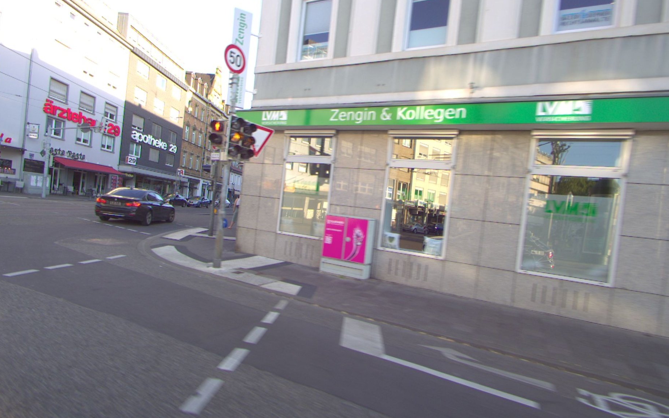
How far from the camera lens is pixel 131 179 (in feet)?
137

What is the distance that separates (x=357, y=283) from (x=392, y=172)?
8.58 ft

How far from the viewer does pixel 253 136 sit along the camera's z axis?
813 cm

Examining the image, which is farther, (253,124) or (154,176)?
(154,176)

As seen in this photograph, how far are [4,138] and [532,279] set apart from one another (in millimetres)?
35332

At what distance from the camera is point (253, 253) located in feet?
31.7

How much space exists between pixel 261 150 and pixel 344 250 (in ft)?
9.62

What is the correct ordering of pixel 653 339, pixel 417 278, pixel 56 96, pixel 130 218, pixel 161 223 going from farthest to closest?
pixel 56 96 > pixel 161 223 > pixel 130 218 > pixel 417 278 > pixel 653 339

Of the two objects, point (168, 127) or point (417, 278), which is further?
point (168, 127)

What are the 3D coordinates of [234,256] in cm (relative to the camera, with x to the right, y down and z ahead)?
(-259, 120, 923)

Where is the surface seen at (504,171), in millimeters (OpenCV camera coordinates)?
(3285, -707, 6996)

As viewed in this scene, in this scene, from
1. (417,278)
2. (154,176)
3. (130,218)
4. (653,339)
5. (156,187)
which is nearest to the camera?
(653,339)

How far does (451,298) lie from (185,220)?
17.0 m

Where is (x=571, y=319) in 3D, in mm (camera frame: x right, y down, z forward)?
(4227, 1902, 6387)

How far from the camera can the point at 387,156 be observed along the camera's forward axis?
812cm

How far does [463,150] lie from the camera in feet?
24.1

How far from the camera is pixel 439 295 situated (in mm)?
7220

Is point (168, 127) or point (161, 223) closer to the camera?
point (161, 223)

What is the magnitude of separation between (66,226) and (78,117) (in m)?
27.9

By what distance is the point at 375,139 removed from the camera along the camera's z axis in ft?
27.1

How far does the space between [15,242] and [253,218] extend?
5.13m

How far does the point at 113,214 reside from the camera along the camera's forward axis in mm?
13030

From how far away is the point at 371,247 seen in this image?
26.1 feet
